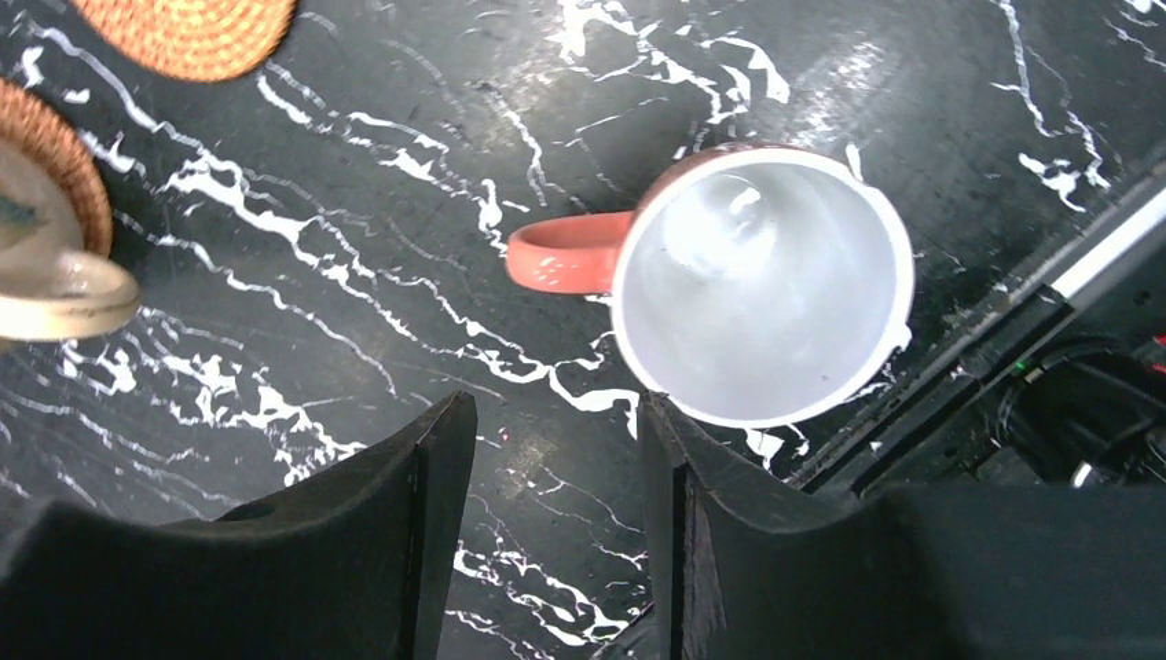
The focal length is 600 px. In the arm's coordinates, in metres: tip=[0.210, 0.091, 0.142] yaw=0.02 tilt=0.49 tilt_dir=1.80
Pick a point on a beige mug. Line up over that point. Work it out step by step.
Beige mug: pixel (91, 296)
Going straight down, the gripper lands at: (595, 263)
Error right in the image ~ -0.190 m
Error up in the image ~ 0.002 m
Image right, in the arm's axes = (cos(yaw), sin(yaw)) = (cos(0.02), sin(0.02)) = (1.000, 0.020)
Image up, in the arm's axes = (-sin(yaw), cos(yaw)) = (-0.020, 1.000)
Move = error right * image right + error up * image up = -0.190 * (1.000, 0.020) + 0.002 * (-0.020, 1.000) = (-0.190, -0.002) m
Goal = tip + move = (0.210, 0.091) + (-0.190, -0.002) = (0.020, 0.089) m
Length of the move = sqrt((-0.190)**2 + (-0.002)**2) = 0.190 m
Lined up already (within 0.02 m)? 0.190 >= 0.02, so no
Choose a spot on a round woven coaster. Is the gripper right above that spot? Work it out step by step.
Round woven coaster: pixel (195, 40)
Going straight down, the gripper lands at: (595, 263)
Error right in the image ~ -0.164 m
Error up in the image ~ 0.093 m
Image right, in the arm's axes = (cos(yaw), sin(yaw)) = (cos(0.02), sin(0.02)) = (1.000, 0.020)
Image up, in the arm's axes = (-sin(yaw), cos(yaw)) = (-0.020, 1.000)
Move = error right * image right + error up * image up = -0.164 * (1.000, 0.020) + 0.093 * (-0.020, 1.000) = (-0.166, 0.090) m
Goal = tip + move = (0.210, 0.091) + (-0.166, 0.090) = (0.044, 0.181) m
Length of the move = sqrt((-0.166)**2 + 0.090**2) = 0.189 m
Lined up (within 0.02 m)? 0.189 >= 0.02, so no
